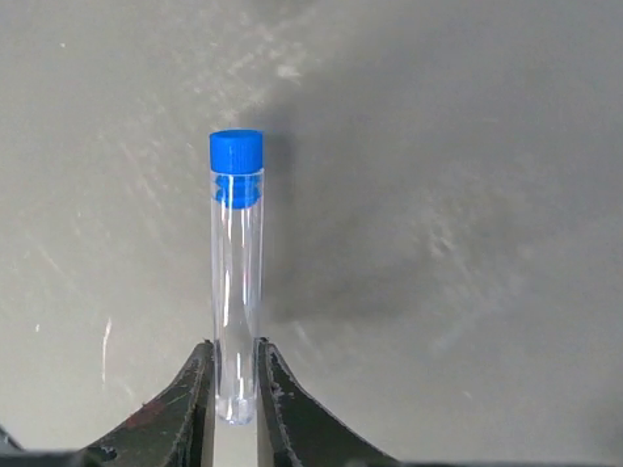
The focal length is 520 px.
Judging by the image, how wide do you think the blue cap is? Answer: 0.5 inches
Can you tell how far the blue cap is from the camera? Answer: 4.5 inches
